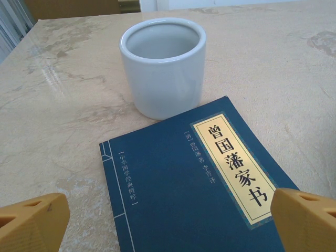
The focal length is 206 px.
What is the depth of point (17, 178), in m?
0.182
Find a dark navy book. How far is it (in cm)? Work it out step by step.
Location: (183, 194)
Opposite edges: (111, 203), (281, 168)
Size in the image = √((281 - 111)² + (203 - 168)²) = 174 px
Actual size ≈ 13.2 cm
Distance from the camera = focal length · actual size / size in the image = 206 · 13.2 / 174 = 15.6 cm
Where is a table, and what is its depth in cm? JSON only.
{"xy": [294, 63], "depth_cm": 25.0}
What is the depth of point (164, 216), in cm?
14.4
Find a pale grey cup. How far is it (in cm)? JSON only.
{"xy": [162, 66], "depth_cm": 15.8}
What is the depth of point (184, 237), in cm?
13.4
